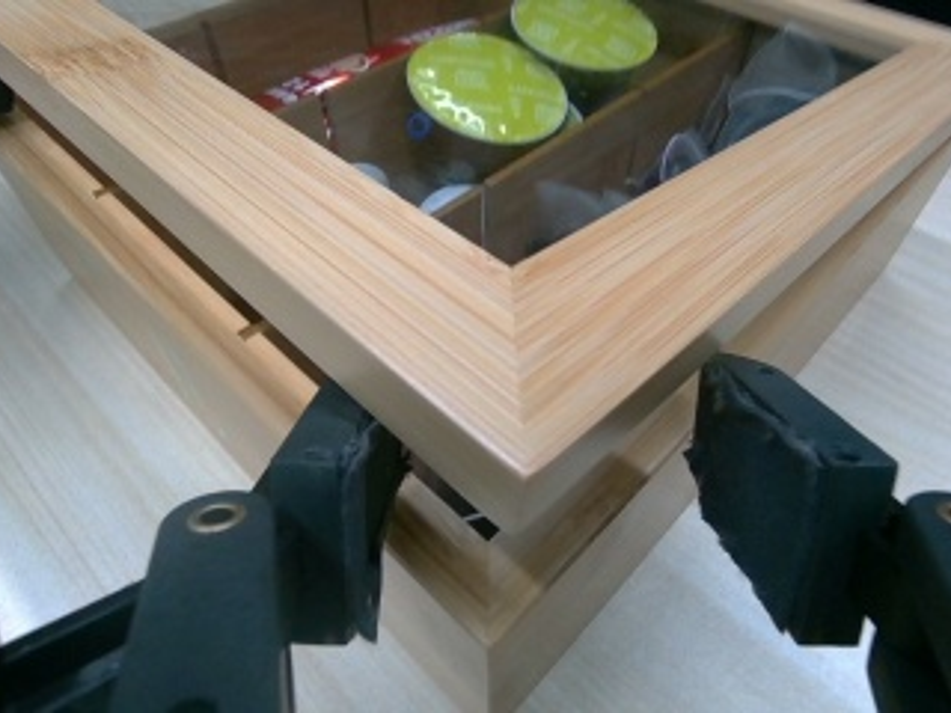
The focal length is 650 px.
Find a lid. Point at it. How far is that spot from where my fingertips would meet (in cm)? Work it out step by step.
Where the fingertips would meet: at (543, 393), depth ≈ 11.2 cm
Lid: at (485, 90), depth ≈ 20.6 cm
Ahead = object depth − fingertip depth = 20.6 − 11.2 = 9.4 cm
Right of the fingertips ≈ -1.1 cm
Down from the fingertips ≈ -9.2 cm
Straight-line distance = √(ahead² + right² + down²) = √(9.4² + (-1.1)² + (-9.2)²) = 13.2 cm
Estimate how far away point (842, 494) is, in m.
0.068
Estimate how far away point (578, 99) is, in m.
0.228
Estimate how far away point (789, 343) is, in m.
0.170
